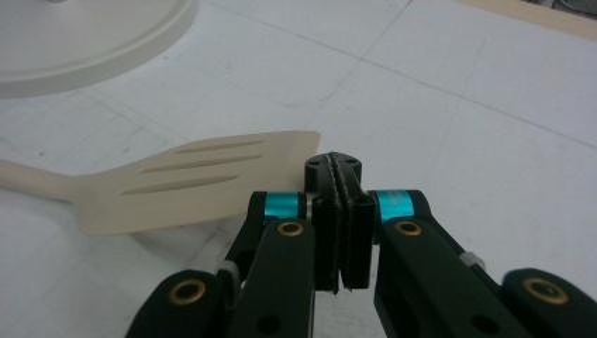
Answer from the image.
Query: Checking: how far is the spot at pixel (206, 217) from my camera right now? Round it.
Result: about 13 cm
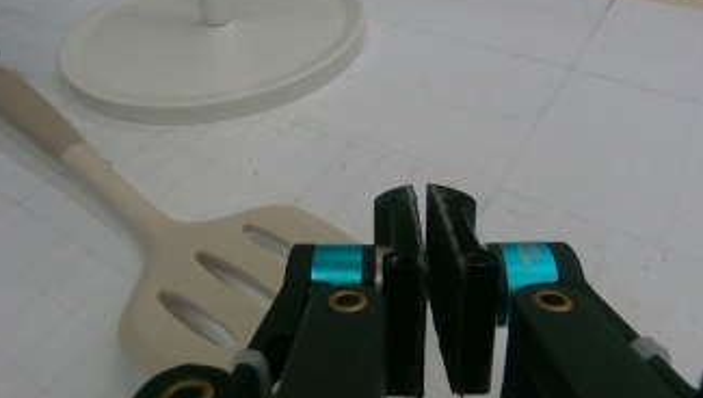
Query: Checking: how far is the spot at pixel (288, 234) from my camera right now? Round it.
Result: about 21 cm
